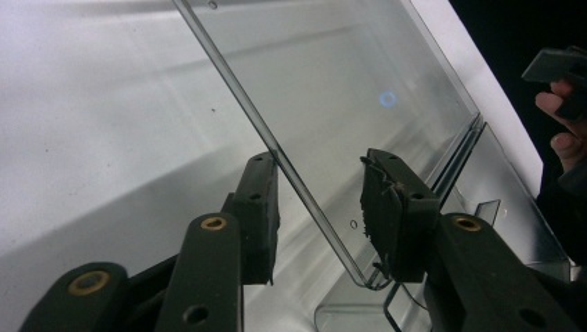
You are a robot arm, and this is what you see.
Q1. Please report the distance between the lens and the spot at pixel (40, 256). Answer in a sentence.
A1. I'd estimate 3.3 in.

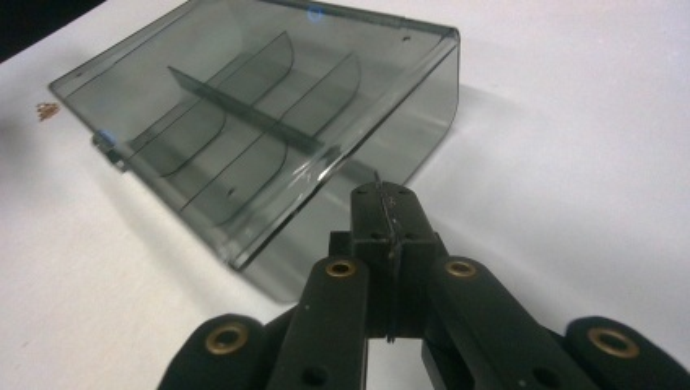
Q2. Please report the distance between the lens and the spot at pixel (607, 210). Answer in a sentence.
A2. I'd estimate 5.2 in.

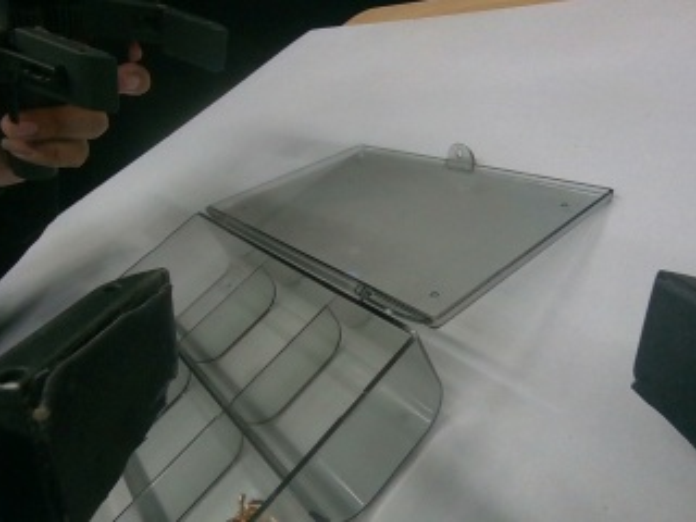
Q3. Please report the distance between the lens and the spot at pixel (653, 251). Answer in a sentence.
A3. I'd estimate 7.3 in.

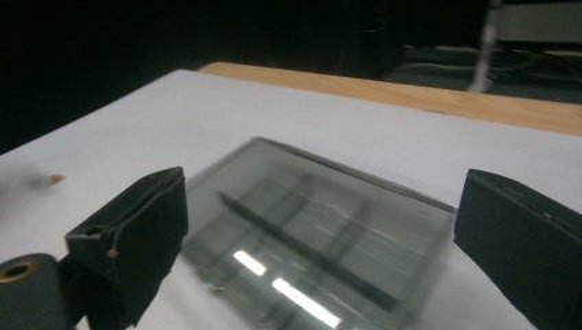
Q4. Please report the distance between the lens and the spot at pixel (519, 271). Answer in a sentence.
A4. I'd estimate 2.7 in.

